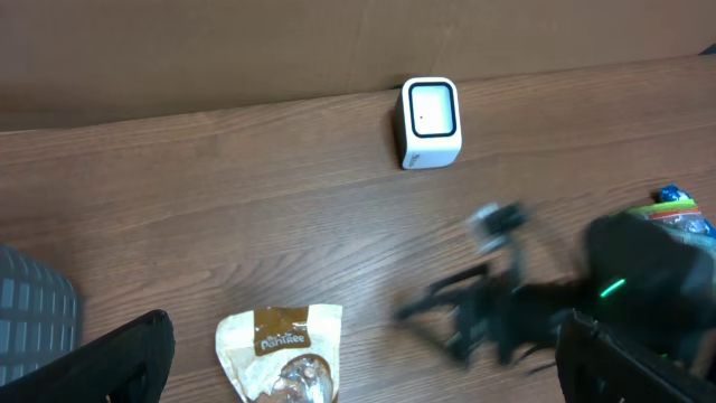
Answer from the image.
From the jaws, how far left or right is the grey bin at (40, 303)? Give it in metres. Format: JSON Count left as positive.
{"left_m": 0.32}
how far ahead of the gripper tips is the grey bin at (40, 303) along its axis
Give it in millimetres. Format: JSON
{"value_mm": 206}
